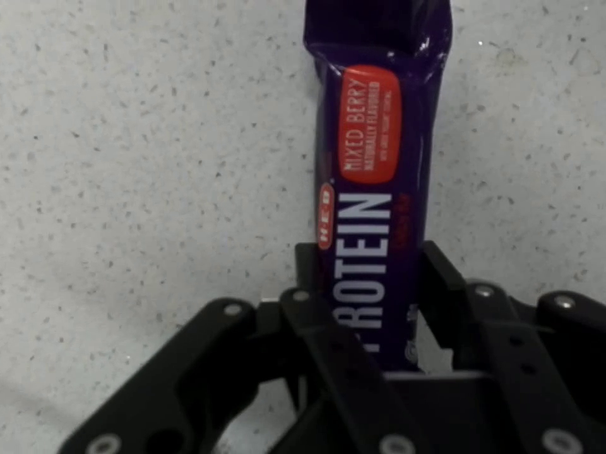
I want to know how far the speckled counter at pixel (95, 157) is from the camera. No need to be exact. Approx. 18 cm.
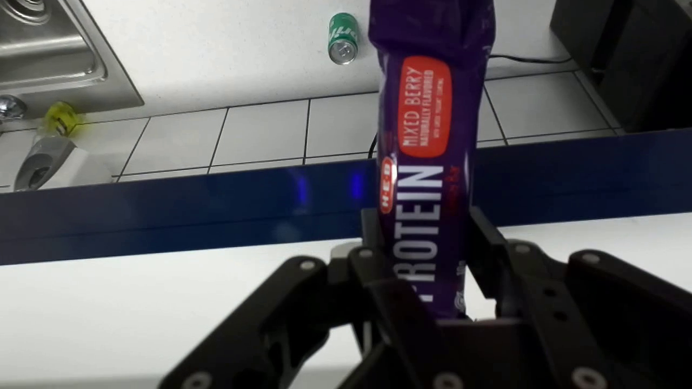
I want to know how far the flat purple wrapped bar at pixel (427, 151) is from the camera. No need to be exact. Approx. 14 cm.
